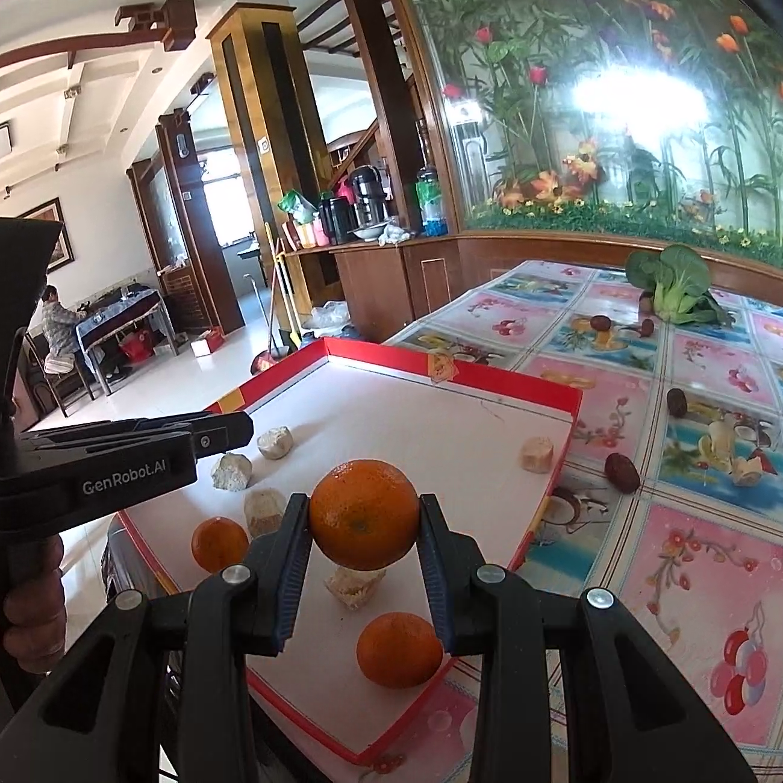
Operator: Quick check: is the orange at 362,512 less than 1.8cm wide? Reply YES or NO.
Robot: NO
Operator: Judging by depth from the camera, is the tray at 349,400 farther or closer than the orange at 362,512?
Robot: farther
